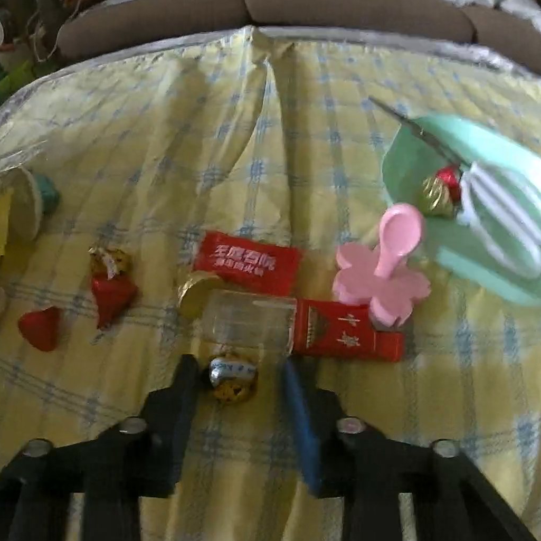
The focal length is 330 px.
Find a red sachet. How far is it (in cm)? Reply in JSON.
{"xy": [249, 260], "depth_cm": 14.3}
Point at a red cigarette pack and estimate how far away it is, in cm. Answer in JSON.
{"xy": [347, 335], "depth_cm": 12.0}
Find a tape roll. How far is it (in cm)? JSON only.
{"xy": [28, 202], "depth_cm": 17.4}
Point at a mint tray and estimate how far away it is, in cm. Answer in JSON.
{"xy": [410, 158], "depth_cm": 15.6}
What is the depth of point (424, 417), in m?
0.107
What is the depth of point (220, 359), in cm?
12.0
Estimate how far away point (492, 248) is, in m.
0.127
